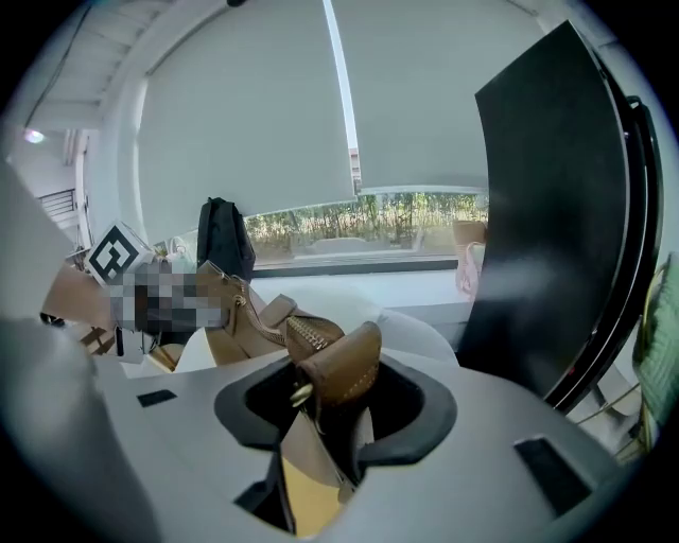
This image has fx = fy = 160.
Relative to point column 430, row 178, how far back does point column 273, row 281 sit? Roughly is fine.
I'd say 301 millimeters.
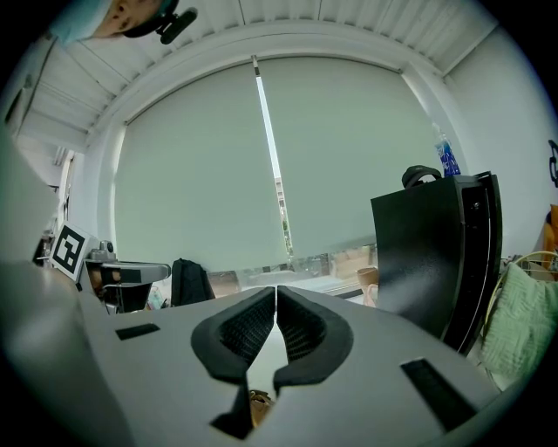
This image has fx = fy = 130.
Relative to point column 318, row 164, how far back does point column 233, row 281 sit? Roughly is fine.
I'd say 270 millimeters.
